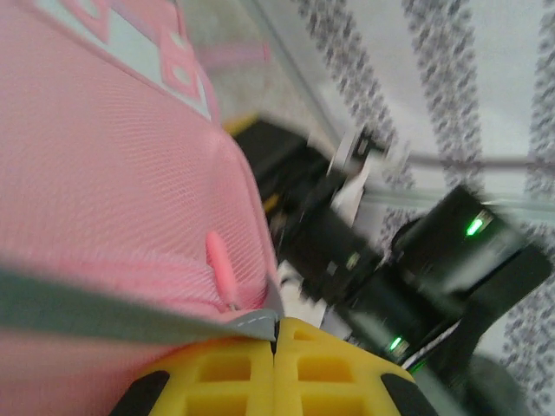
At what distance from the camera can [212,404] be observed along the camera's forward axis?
6.0 cm

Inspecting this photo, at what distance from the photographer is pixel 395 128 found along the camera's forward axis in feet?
2.007

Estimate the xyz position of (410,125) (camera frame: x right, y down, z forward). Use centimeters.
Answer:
(24.1, -14.8, 58.8)

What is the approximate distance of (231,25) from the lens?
415mm

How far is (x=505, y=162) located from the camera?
58.8cm

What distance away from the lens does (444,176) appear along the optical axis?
69.1 cm

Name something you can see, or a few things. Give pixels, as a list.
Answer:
- backpack (104, 200)

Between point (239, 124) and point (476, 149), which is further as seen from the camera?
point (476, 149)

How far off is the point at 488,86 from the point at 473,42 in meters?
0.079

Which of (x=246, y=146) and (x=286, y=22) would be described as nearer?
(x=246, y=146)

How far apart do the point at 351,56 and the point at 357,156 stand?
1.007 feet

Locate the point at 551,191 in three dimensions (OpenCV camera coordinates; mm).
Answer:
(505, -36, 608)

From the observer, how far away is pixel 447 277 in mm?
193

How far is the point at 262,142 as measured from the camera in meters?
0.222

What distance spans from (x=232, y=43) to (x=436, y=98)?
0.315 metres

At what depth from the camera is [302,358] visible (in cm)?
7.1

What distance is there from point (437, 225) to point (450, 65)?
35.6 centimetres

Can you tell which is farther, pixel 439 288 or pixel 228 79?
pixel 228 79
